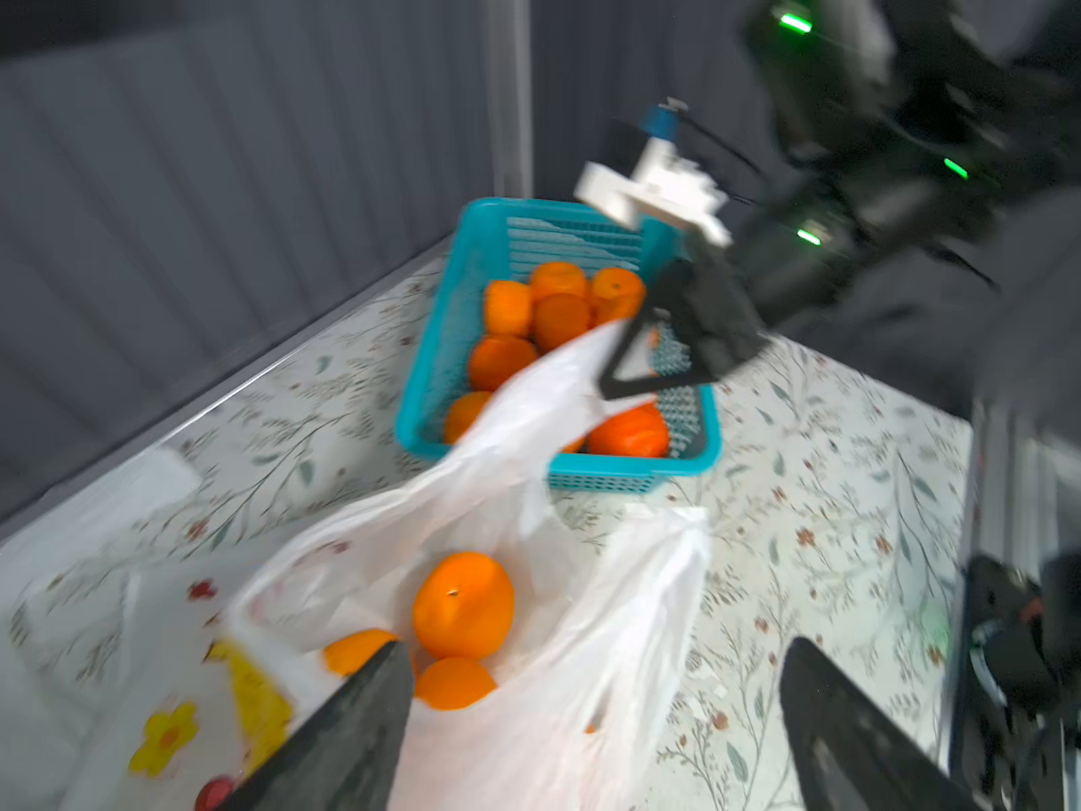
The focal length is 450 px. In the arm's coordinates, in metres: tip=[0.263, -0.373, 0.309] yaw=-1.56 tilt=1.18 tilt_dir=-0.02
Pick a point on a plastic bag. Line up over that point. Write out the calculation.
Plastic bag: pixel (588, 666)
Where the gripper would land: (575, 755)
Error right in the image ≈ 0.006 m
Error up in the image ≈ 0.035 m
Image right, in the arm's axes = (cos(yaw), sin(yaw)) = (cos(-1.56), sin(-1.56)) = (0.011, -1.000)
Image up, in the arm's axes = (-sin(yaw), cos(yaw)) = (1.000, 0.011)
Move = error right × image right + error up × image up = 0.006 × (0.011, -1.000) + 0.035 × (1.000, 0.011) = (0.035, -0.006) m
Goal = tip + move = (0.263, -0.373) + (0.035, -0.006) = (0.298, -0.379) m
Length of the move = √(0.035² + (-0.006)²) = 0.036 m
Lined up to begin with (within 0.02 m)? 0.036 ≥ 0.02, so no
